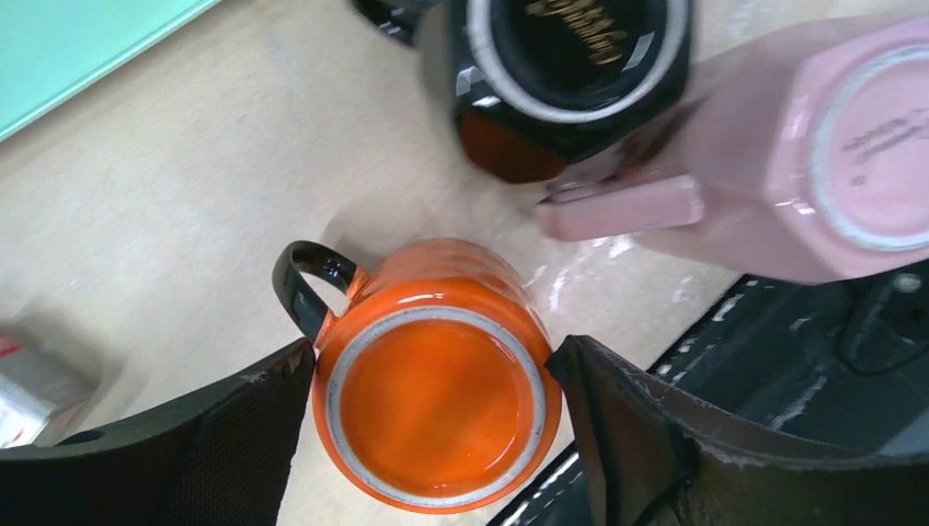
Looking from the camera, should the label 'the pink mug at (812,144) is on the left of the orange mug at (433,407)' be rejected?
yes
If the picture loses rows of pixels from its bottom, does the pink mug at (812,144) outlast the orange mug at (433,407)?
yes
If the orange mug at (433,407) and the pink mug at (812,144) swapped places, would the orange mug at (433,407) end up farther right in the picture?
yes
